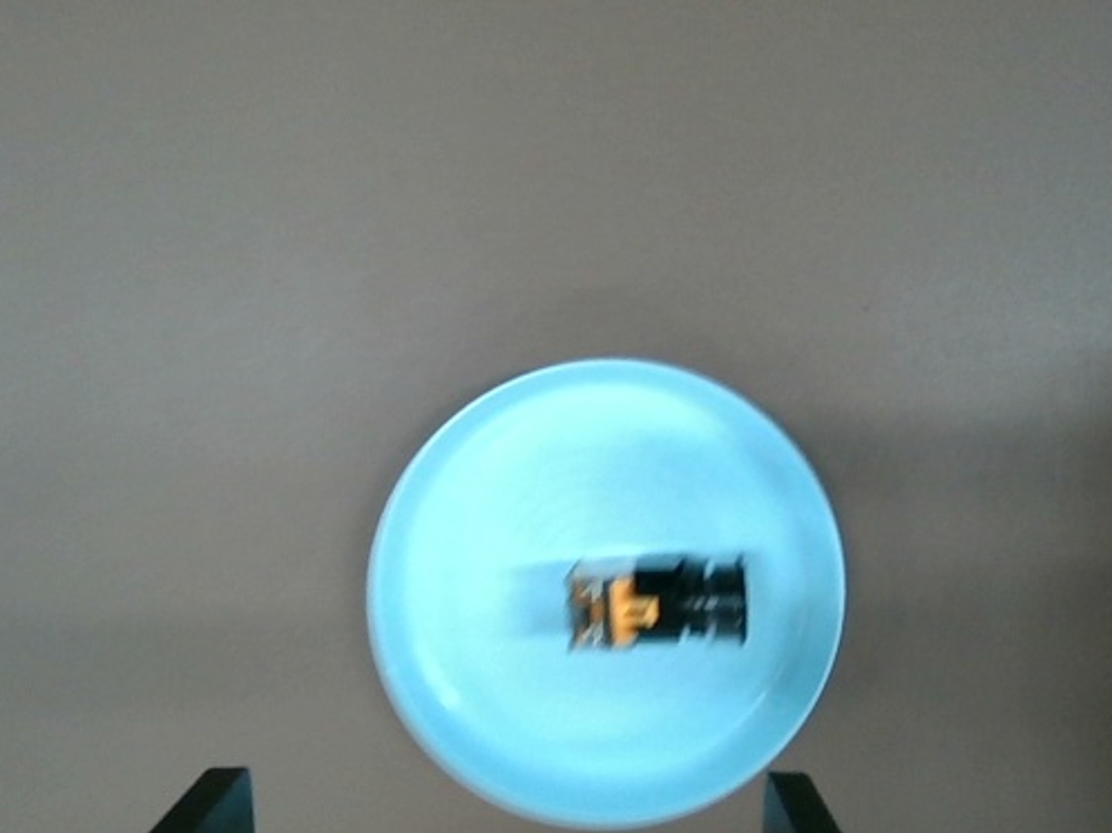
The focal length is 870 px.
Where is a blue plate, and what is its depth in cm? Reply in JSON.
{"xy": [597, 458], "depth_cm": 34.5}
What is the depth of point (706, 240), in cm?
34.4
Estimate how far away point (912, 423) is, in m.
0.352
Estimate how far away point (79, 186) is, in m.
0.340
